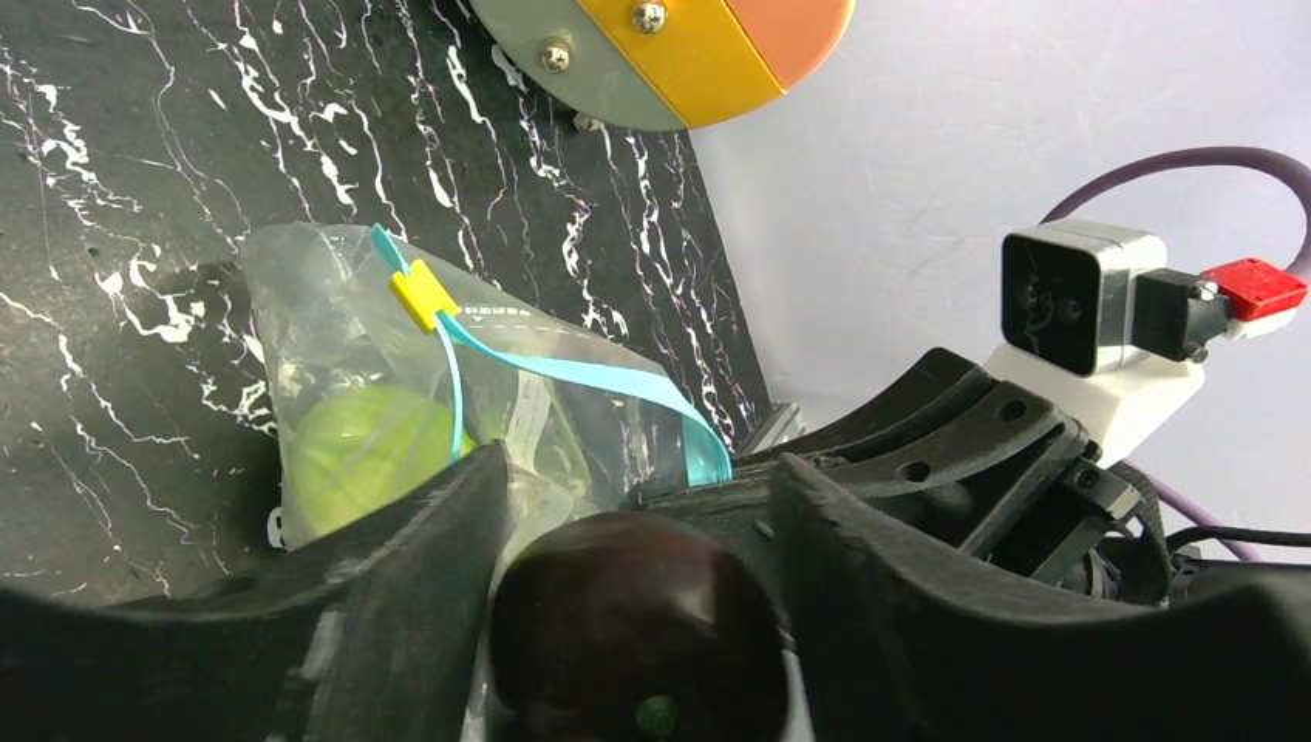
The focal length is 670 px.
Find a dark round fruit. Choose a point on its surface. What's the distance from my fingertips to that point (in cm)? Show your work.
Where the fingertips would meet: at (634, 462), depth ≈ 14.9 cm
Dark round fruit: at (634, 645), depth ≈ 11.6 cm
Ahead = object depth - fingertip depth = 11.6 - 14.9 = -3.3 cm
Right of the fingertips ≈ 0.0 cm
Down from the fingertips ≈ 2.8 cm
Straight-line distance = √(ahead² + right² + down²) = √((-3.3)² + 0.0² + 2.8²) = 4.3 cm
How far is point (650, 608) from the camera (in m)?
0.118
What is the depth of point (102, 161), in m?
0.288
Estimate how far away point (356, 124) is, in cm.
38.8
